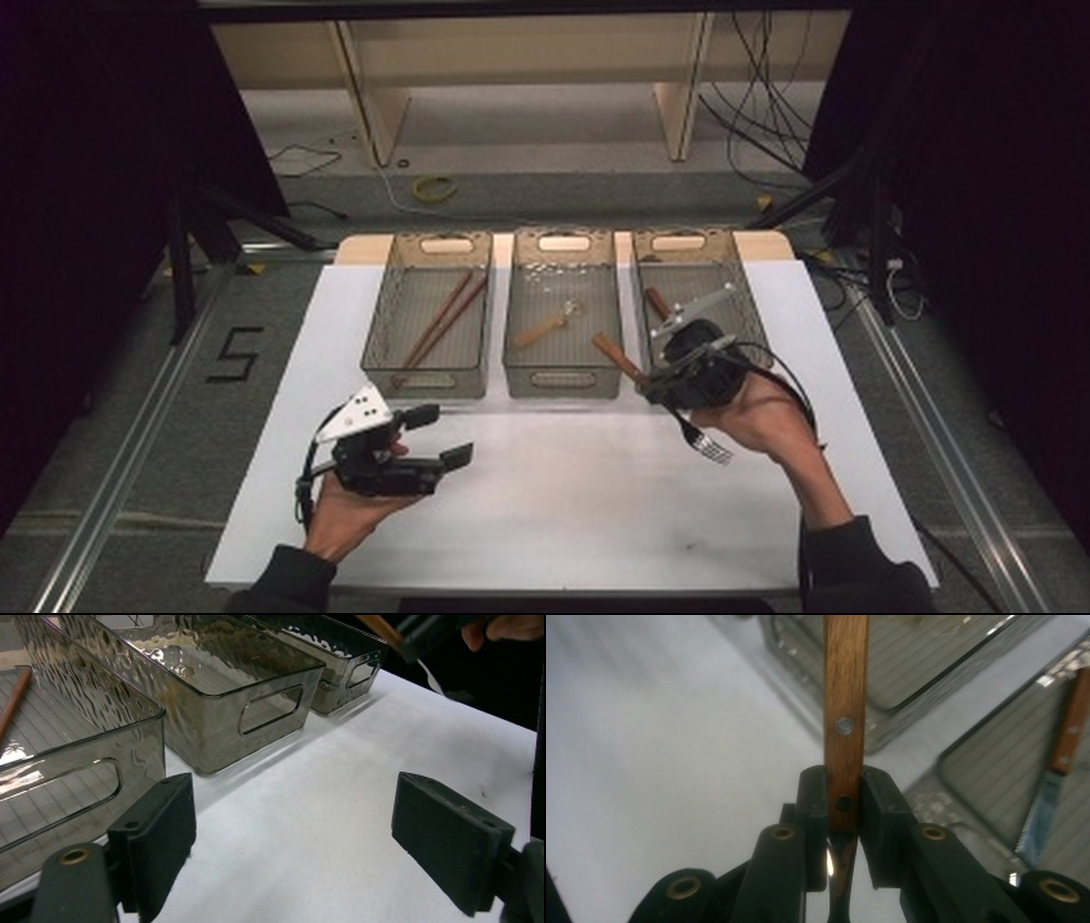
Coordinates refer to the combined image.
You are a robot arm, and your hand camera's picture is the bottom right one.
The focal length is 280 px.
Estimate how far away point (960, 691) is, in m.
0.240
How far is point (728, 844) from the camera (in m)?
0.210
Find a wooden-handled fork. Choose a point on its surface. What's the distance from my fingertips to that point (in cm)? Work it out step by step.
Where the fingertips would meet: pixel (839, 785), depth: about 11.2 cm
Wooden-handled fork: pixel (844, 711), depth: about 8.0 cm
Forward = object depth - fingertip depth = 8.0 - 11.2 = -3.2 cm
Right of the fingertips: about -0.1 cm
Down from the fingertips: about -2.3 cm
Total distance = sqrt(forward^2 + right^2 + down^2) = sqrt((-3.2)^2 + (-0.1)^2 + (-2.3)^2) = 3.9 cm
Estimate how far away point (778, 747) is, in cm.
23.2
